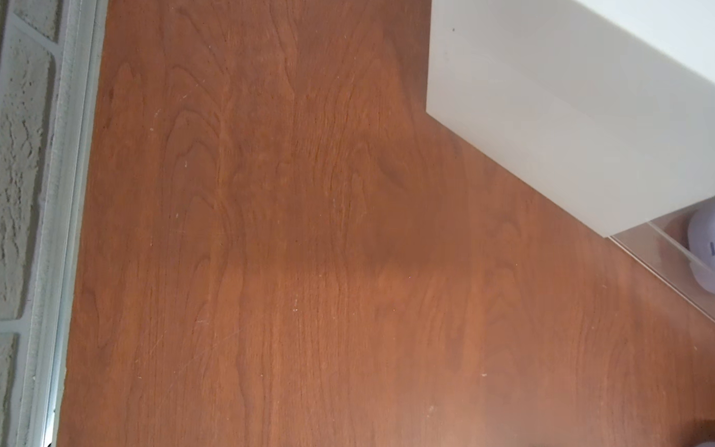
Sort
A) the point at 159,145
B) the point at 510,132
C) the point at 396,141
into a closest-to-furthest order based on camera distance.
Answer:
1. the point at 510,132
2. the point at 396,141
3. the point at 159,145

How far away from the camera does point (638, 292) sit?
237 millimetres

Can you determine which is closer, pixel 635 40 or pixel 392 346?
pixel 635 40

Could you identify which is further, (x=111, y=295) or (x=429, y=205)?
(x=111, y=295)

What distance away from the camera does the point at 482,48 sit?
192 millimetres

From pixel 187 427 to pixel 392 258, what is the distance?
0.208 m

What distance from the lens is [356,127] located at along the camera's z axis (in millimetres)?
299

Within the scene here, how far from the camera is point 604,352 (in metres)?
0.233

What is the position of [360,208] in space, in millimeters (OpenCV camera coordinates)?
(3, -10, 285)

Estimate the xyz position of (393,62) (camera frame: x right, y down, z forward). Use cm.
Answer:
(3.1, -12.5, 30.5)

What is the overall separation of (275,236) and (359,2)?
20.3 centimetres

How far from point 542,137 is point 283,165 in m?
0.199

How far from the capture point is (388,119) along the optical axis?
0.969 ft

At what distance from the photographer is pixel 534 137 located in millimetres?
216

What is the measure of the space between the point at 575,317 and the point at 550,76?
164 millimetres

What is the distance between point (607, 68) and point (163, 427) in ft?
1.200

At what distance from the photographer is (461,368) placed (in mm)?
247

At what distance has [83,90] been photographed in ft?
1.263

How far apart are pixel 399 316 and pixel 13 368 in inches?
14.59

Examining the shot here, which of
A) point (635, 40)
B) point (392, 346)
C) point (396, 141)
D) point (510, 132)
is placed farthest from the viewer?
point (396, 141)

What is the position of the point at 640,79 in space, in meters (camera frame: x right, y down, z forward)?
(0.116, -0.054, 0.139)

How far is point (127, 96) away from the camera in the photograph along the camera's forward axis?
1.129 feet

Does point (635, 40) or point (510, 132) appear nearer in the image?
point (635, 40)
